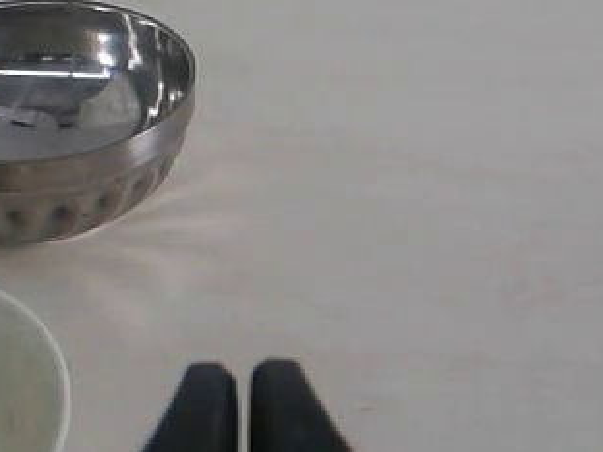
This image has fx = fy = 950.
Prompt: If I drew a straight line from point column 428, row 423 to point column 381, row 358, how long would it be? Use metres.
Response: 0.033 metres

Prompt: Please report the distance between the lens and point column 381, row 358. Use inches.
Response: 14.3 inches

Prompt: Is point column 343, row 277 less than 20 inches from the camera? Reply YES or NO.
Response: YES

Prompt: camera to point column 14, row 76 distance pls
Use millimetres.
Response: 432 millimetres

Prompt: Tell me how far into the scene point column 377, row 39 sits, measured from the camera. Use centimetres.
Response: 57.6 centimetres

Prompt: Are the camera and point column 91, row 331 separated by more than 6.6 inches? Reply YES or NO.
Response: YES

